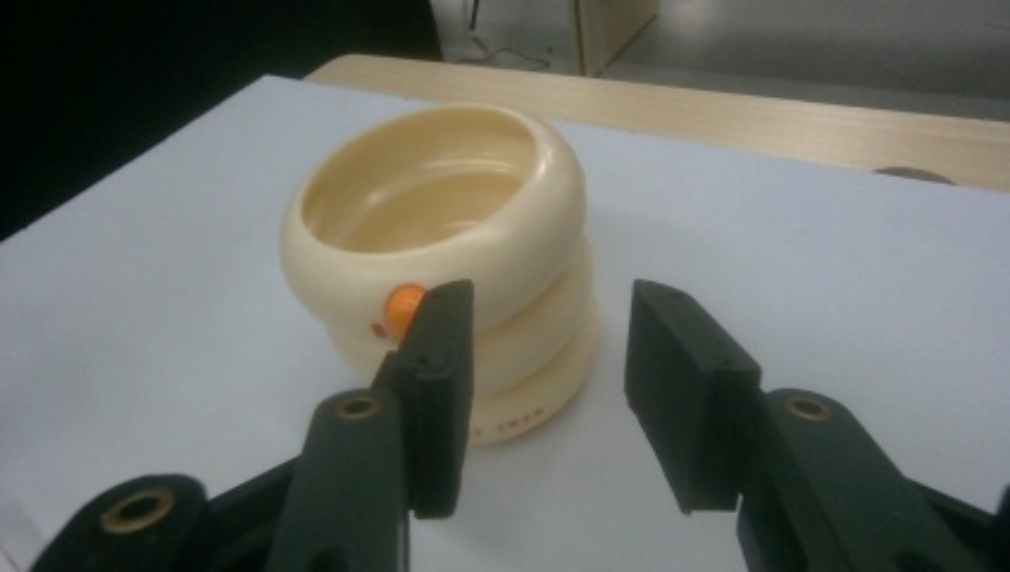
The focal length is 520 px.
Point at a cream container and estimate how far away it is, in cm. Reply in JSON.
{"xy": [444, 201], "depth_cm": 21.7}
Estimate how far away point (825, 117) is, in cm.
34.0
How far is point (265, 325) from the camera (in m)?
0.28
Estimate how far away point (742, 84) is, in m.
1.58
